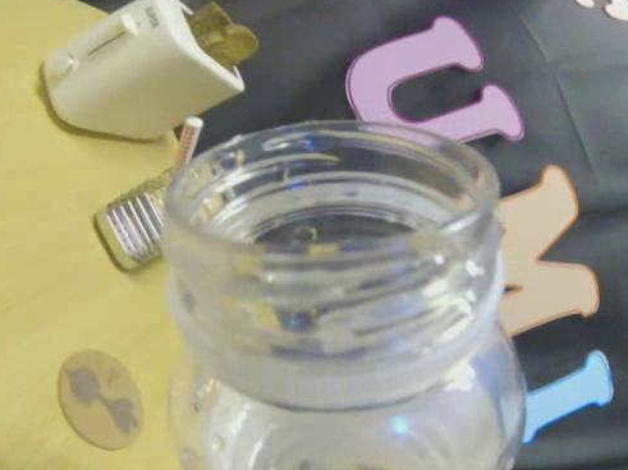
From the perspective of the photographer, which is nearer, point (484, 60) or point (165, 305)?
point (165, 305)

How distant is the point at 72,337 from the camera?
0.275m

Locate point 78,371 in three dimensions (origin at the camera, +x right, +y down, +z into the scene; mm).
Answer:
(-177, 102, 259)

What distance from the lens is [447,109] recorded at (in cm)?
75.6

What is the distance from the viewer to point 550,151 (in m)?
0.733

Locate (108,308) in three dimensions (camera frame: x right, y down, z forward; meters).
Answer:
(-0.182, 0.064, 0.333)

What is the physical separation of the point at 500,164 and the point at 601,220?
0.846 ft

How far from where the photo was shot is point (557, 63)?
28.58 inches

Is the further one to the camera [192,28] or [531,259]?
[531,259]

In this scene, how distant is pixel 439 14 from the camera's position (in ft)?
2.468

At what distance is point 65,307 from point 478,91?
0.791 metres

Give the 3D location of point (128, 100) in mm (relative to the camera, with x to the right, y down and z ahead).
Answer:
(-195, -171, 392)

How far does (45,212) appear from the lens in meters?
0.315

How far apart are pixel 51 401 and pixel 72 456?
0.044 meters

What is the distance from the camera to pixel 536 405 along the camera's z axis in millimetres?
745

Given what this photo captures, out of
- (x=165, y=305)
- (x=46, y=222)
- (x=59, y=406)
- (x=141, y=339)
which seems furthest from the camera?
(x=165, y=305)

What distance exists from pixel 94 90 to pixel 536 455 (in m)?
1.122

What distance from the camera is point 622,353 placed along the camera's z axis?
724mm

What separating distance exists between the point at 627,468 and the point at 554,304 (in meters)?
0.622

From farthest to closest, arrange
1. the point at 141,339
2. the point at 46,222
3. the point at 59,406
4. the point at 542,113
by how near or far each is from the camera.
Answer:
the point at 542,113 > the point at 141,339 > the point at 46,222 > the point at 59,406

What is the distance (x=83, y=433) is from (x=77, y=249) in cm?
18.2

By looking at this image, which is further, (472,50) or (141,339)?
(472,50)

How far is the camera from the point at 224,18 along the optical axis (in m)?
0.426
